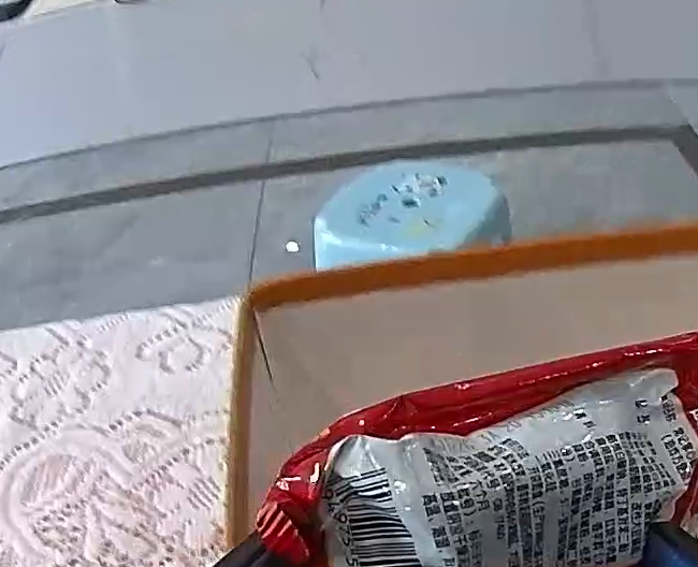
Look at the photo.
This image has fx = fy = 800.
Could you check if the surface at (663, 326) is closer to the camera than 43 centimetres? True or false?
True
Please give distance of the surface at (211, 350) from the surface at (663, 326). (in centimetres) Reply in plain English.
Around 23 centimetres.
How much distance separates the camera from the surface at (525, 218) in centimetres? Reply in plain English.
The depth is 121 centimetres.
Give me the range from the camera to the surface at (597, 182). (in centimetres) Reply in plain English.
About 127 centimetres.
Seen from the camera, which is farther off, the surface at (303, 127) or the surface at (508, 491)? Reply in plain English.
The surface at (303, 127) is deeper.
Which is the more faraway one, the surface at (598, 169) or the surface at (211, 350)? Reply in plain English.
The surface at (598, 169) lies farther out.
